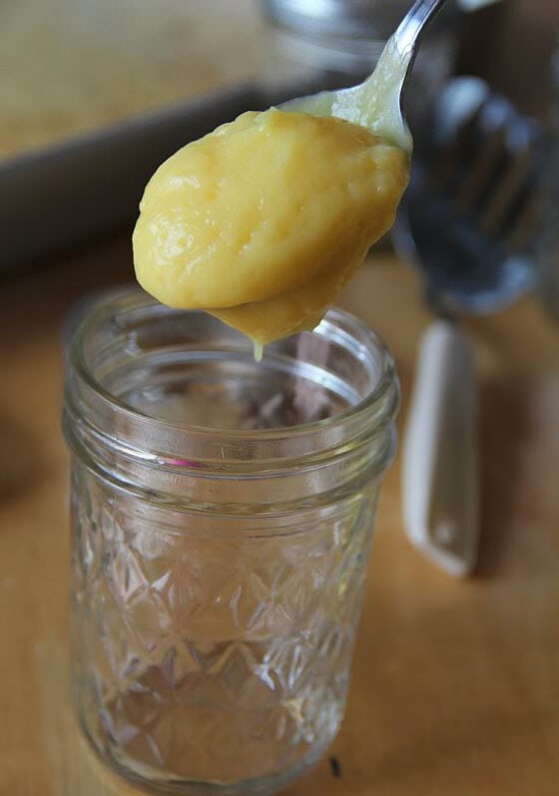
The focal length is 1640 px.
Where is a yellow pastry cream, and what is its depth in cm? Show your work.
Pixel: (267, 219)
Opposite edges: (139, 279), (406, 154)
Size in the image = sqrt((406 - 139)^2 + (279 - 154)^2) = 295 px
Actual size ≈ 5.7 cm
Distance from the camera = focal length * actual size / size in the image = 1640 * 5.7 / 295 = 31.7 cm
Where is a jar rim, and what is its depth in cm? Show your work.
Pixel: (225, 444)
Opposite edges: (66, 396), (395, 408)
Size in the image = sqrt((395 - 66)^2 + (408 - 396)^2) = 329 px
Actual size ≈ 6.7 cm
Distance from the camera = focal length * actual size / size in the image = 1640 * 6.7 / 329 = 33.4 cm
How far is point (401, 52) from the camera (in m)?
0.328
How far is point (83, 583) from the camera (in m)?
0.362
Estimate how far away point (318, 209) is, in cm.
31.2
